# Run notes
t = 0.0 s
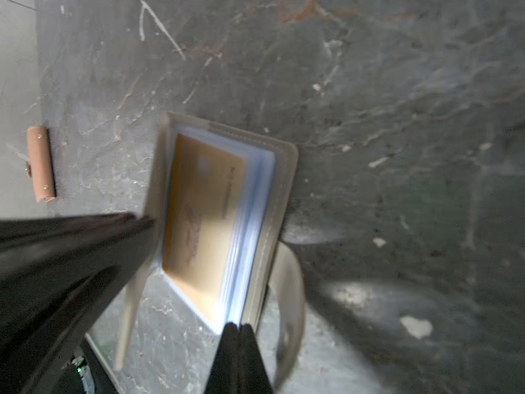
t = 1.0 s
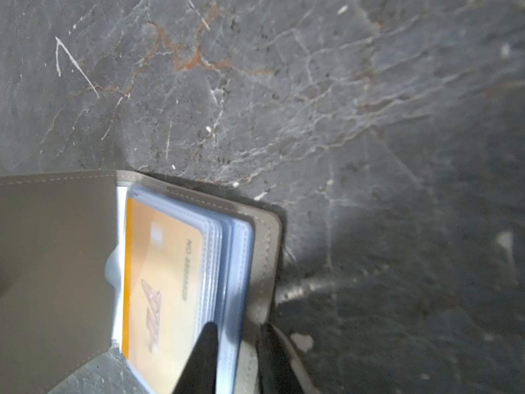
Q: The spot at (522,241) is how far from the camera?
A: 6 centimeters
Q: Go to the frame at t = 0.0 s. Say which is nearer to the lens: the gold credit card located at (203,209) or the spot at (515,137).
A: the spot at (515,137)
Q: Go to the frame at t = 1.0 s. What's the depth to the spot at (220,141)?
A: 10 centimeters
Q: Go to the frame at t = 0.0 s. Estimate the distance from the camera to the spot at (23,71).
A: 40 centimeters
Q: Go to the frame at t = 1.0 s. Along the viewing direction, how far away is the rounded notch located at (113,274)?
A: 14 centimeters
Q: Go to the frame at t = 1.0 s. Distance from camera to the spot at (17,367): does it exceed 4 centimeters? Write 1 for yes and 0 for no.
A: 1
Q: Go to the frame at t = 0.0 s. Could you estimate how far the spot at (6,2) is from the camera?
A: 37 centimeters
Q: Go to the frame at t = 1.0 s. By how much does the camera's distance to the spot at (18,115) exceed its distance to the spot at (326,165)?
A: 13 centimeters
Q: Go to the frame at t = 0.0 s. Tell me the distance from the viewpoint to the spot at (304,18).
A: 10 centimeters
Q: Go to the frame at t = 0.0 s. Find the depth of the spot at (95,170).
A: 25 centimeters
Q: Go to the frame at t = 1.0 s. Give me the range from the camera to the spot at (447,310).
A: 7 centimeters
